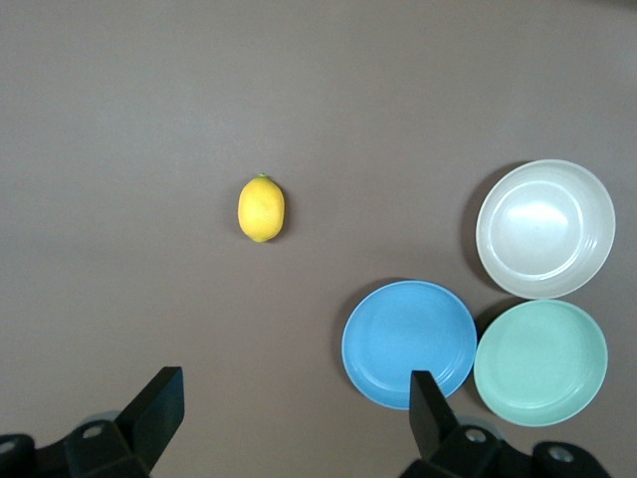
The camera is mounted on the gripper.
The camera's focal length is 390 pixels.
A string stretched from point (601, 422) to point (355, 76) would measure 651 millimeters.
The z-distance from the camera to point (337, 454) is 613 millimeters.
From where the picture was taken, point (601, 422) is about 602 millimeters away.
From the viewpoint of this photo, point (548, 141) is 549 millimeters away.
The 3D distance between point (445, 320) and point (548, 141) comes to 297 millimeters.
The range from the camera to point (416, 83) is 540 millimeters.
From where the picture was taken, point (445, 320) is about 572 millimeters away.
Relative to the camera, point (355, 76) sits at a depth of 539 millimeters.
